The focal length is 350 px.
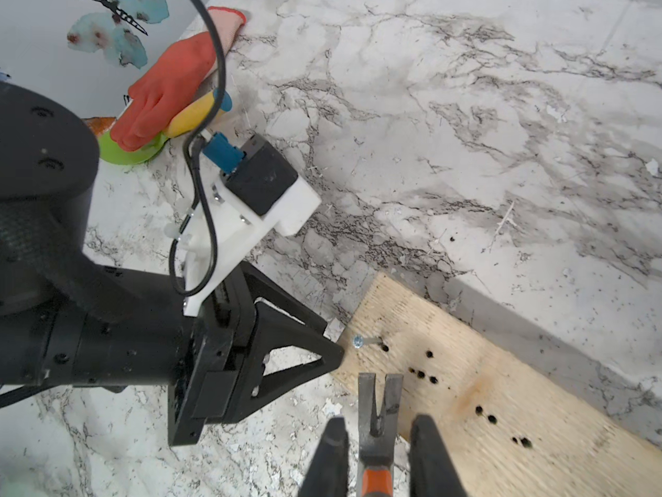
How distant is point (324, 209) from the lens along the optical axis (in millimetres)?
348

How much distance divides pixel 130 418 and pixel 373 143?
1.117 ft

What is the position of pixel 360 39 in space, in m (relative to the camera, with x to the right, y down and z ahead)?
(0.036, -0.225, 0.398)

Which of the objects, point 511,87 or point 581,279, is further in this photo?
point 511,87

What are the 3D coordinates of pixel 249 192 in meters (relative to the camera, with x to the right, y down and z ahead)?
(-0.041, -0.027, 0.187)

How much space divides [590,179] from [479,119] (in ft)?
0.35

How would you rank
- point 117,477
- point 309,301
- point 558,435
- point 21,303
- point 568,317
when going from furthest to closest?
point 117,477 > point 309,301 > point 568,317 > point 558,435 > point 21,303

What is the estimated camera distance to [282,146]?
0.39 metres

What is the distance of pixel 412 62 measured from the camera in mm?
360

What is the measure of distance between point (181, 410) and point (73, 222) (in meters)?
0.10

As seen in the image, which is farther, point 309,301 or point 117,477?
point 117,477

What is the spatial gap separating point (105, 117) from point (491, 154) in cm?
56.9

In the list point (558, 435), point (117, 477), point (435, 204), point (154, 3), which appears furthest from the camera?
point (154, 3)

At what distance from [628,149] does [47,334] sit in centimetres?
37.8

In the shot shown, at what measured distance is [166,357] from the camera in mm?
185

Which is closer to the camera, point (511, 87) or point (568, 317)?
point (568, 317)

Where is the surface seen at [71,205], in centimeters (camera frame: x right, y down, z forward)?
(-8.4, -1.3, 12.5)

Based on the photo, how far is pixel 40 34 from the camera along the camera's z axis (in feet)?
1.58

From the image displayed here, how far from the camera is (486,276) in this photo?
26.9cm

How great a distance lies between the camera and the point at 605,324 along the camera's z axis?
0.23m

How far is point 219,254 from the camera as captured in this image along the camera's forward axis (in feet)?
0.63

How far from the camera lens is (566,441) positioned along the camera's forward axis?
0.19 metres

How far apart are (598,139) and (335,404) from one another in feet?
0.97
